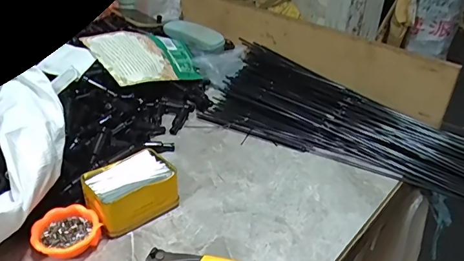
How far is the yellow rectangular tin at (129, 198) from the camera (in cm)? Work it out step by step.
Opposite edges: (86, 207), (176, 171)
Physical size ≈ 13.3 cm
Size in the image = √((176 - 86)² + (207 - 171)²) = 97 px
Focal length ≈ 400 px
Depth = focal length × physical size / size in the image = 400 × 13.3 / 97 = 54.8 cm
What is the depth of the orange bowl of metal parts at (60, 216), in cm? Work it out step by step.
Opposite edges: (30, 231), (101, 231)
Physical size ≈ 8.7 cm
Size in the image = 101 - 30 = 71 px
Depth = focal length × physical size / size in the image = 400 × 8.7 / 71 = 49.0 cm
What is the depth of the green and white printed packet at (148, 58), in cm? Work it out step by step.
Opposite edges: (79, 38), (202, 78)
Physical size ≈ 26.5 cm
Size in the image = √((202 - 79)² + (78 - 38)²) = 129 px
Depth = focal length × physical size / size in the image = 400 × 26.5 / 129 = 82.2 cm
